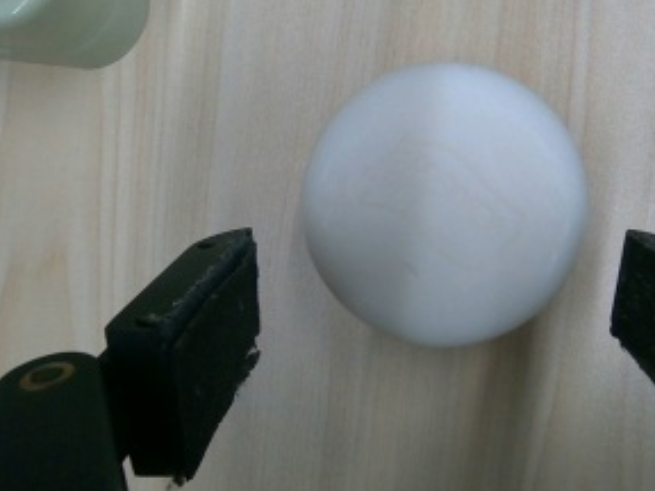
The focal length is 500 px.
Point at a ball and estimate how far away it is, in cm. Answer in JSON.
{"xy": [446, 203], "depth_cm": 10.7}
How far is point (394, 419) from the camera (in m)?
0.148
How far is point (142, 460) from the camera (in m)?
0.069
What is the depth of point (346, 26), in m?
0.146
